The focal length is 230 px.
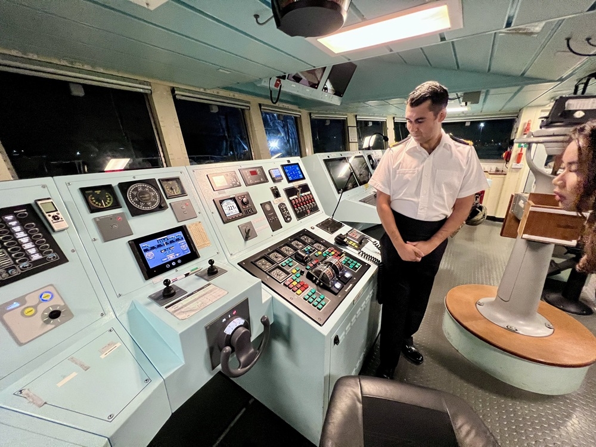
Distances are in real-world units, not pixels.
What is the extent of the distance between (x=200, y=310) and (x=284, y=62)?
1.64m

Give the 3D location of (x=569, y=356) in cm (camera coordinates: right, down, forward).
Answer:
(171, 84, 145)

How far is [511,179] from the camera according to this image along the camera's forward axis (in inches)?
190

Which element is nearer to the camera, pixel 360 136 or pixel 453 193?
pixel 453 193

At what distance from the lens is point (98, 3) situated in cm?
84

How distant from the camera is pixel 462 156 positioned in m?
1.23

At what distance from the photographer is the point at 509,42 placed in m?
1.56

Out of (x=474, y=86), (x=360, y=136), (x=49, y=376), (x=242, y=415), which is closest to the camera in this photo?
(x=49, y=376)

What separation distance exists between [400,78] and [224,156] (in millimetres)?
2216

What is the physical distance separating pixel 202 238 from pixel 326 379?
904mm

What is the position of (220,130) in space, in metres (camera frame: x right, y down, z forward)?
(-0.91, -1.08, 2.68)

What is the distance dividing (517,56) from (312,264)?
230 centimetres

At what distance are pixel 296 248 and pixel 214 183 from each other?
2.04 feet

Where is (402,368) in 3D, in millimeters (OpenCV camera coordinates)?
(764, 1056, 1679)

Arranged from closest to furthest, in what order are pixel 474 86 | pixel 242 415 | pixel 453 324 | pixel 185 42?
pixel 185 42 < pixel 242 415 < pixel 453 324 < pixel 474 86

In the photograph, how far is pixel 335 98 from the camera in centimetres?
304

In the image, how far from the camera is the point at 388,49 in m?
1.47

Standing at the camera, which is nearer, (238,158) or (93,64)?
(93,64)

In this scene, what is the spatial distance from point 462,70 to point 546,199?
171 centimetres

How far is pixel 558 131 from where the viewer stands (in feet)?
3.92

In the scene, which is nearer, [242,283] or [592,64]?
[242,283]

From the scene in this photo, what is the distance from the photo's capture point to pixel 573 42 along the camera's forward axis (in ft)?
5.11

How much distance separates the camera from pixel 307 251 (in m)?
1.40
